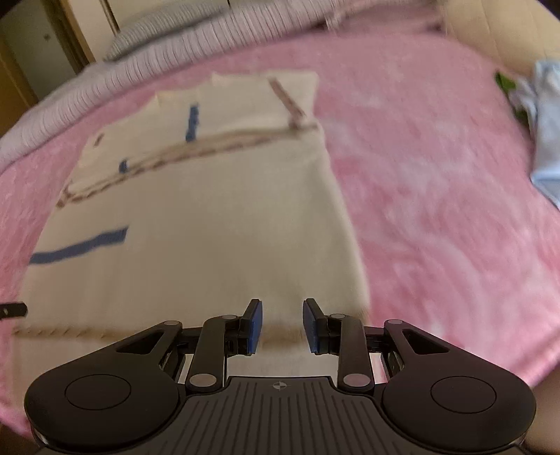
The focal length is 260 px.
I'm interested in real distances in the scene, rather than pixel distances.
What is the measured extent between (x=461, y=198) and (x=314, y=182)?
0.504ft

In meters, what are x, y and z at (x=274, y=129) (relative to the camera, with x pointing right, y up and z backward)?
(-0.008, 0.140, -0.304)

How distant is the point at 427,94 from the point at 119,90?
80.4 centimetres

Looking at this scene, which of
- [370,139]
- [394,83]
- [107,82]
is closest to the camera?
[370,139]

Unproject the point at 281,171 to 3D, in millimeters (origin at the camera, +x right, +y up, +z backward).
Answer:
(1, 75, -271)

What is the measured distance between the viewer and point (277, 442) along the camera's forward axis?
0.038 meters

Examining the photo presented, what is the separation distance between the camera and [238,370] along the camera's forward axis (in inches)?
6.29

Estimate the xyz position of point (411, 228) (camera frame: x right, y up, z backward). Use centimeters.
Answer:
(11.3, 1.2, -20.7)

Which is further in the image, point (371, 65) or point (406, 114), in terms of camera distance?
point (371, 65)

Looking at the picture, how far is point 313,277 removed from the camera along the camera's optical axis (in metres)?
0.195

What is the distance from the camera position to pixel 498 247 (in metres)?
0.178

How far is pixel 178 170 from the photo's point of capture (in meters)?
0.296

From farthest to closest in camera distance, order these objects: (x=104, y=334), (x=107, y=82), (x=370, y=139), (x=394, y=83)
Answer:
(x=107, y=82) → (x=394, y=83) → (x=370, y=139) → (x=104, y=334)

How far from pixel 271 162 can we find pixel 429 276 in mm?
199

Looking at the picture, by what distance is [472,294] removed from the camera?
0.163m

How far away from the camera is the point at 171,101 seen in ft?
1.417

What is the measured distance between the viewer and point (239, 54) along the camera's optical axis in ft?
1.884

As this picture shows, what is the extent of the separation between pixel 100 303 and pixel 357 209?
257 mm

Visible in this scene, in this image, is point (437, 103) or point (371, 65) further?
point (371, 65)

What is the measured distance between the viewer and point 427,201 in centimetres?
21.9

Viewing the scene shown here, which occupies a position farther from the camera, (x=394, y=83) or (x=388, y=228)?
(x=394, y=83)

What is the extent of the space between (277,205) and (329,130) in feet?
0.461

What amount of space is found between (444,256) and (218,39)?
2.415ft
